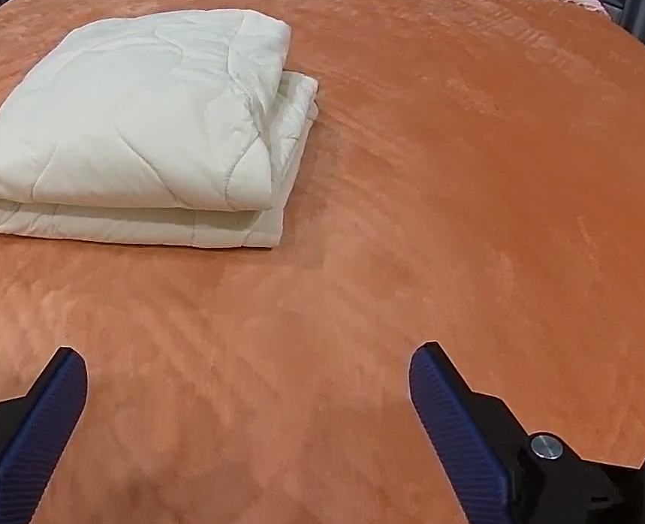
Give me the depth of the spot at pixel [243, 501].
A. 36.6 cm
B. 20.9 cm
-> B
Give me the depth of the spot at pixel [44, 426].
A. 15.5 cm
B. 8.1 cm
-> B
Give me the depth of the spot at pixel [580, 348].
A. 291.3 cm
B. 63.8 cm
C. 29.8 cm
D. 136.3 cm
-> C
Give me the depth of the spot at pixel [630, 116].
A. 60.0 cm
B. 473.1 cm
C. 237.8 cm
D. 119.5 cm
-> A
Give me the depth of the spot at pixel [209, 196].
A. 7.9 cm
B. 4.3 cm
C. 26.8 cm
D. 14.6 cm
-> C
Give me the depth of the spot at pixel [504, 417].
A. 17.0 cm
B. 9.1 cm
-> B
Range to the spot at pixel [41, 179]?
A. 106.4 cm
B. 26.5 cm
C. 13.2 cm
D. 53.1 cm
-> B
